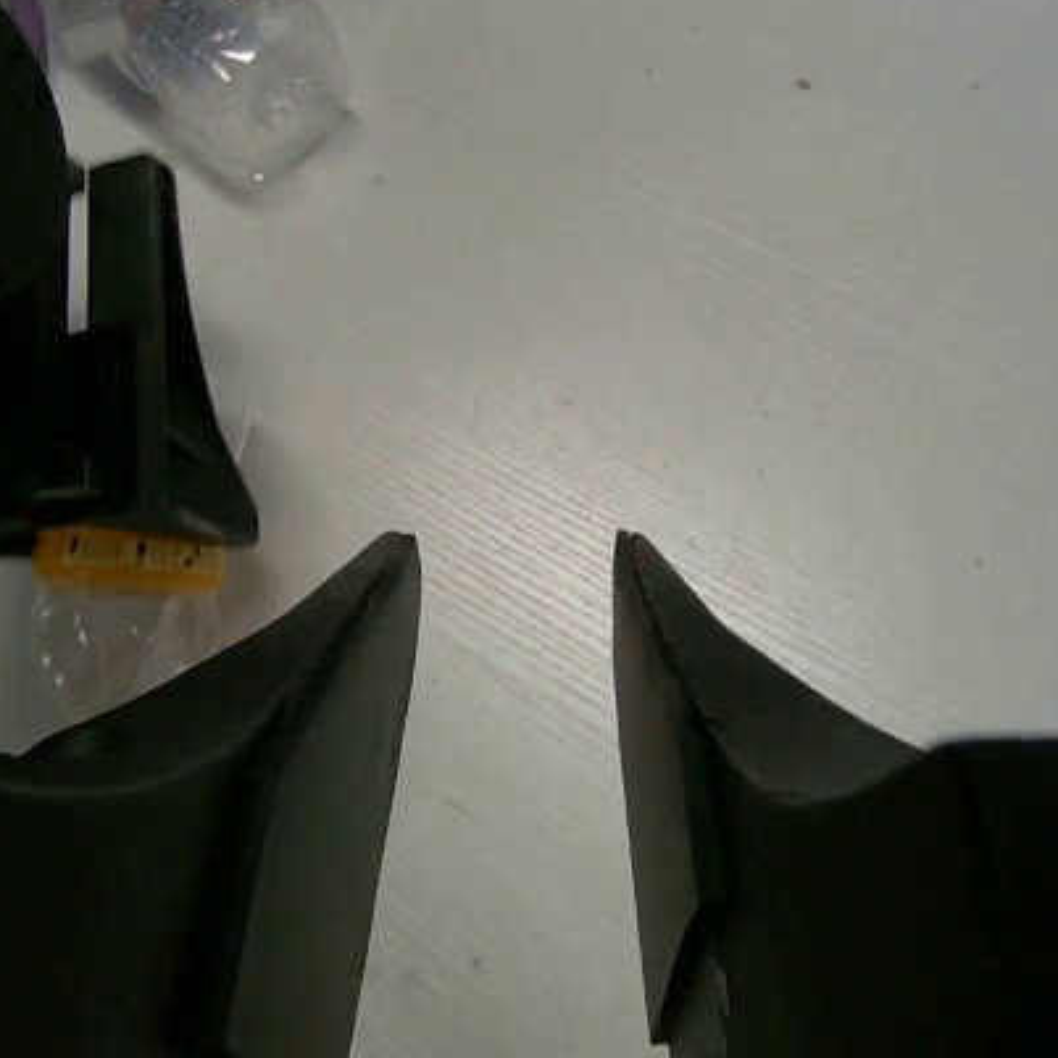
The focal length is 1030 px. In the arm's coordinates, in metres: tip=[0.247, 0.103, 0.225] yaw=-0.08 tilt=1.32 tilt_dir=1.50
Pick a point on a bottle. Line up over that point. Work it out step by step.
Bottle: at (227, 43)
Spot straight below the gripper: (554, 759)
Error right in the image ≈ -0.128 m
Error up in the image ≈ 0.258 m
Image right, in the arm's axes = (cos(yaw), sin(yaw)) = (cos(-0.08), sin(-0.08)) = (0.997, -0.080)
Image up, in the arm's axes = (-sin(yaw), cos(yaw)) = (0.080, 0.997)
Move = error right · image right + error up · image up = -0.128 · (0.997, -0.080) + 0.258 · (0.080, 0.997) = (-0.107, 0.267) m
New position = tip + move = (0.247, 0.103) + (-0.107, 0.267) = (0.140, 0.370) m
Length of the move = √((-0.107)² + 0.267²) = 0.288 m
Lined up before moving (within 0.02 m)? 0.288 ≥ 0.02, so no
